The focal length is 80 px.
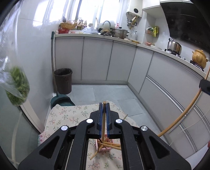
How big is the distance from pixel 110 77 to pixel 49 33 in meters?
1.123

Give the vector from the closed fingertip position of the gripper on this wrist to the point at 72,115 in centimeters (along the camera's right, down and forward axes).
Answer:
(-20.8, 16.0, 33.1)

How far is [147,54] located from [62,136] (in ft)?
3.776

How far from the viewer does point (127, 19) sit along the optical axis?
124.7cm

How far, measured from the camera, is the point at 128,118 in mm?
534

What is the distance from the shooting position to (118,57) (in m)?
1.171

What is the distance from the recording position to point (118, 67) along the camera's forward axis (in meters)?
1.264

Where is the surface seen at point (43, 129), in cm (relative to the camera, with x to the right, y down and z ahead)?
(-42.3, 30.8, 37.4)

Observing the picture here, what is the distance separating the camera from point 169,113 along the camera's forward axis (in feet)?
1.948

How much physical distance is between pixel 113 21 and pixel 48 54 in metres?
1.241

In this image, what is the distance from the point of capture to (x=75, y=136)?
0.178ft

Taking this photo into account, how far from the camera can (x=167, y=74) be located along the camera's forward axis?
0.647m

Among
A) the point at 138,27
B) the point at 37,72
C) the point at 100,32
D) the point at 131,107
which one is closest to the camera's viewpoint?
the point at 37,72

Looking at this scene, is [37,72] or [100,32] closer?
[37,72]

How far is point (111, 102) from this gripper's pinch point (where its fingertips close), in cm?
52.9

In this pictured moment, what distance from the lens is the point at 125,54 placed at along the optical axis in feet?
3.808

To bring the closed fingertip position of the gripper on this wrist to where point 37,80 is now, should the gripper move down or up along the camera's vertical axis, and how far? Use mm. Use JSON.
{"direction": "up", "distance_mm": 79}

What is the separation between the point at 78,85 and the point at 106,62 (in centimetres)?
56.3

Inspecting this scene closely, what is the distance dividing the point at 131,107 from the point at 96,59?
821mm

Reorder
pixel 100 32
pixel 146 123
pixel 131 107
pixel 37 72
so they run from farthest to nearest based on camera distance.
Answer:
pixel 100 32 > pixel 131 107 > pixel 146 123 > pixel 37 72

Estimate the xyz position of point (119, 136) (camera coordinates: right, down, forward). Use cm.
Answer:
(1.4, 5.0, 6.6)

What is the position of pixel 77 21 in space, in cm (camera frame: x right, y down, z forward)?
(-55.4, -127.0, 115.9)

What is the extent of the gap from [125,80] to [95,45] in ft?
2.677

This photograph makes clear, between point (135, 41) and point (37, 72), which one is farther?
point (135, 41)

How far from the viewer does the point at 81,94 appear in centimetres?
109.3

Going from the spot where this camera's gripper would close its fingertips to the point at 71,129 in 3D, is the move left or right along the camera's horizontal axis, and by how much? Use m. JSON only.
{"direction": "left", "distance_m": 0.034}
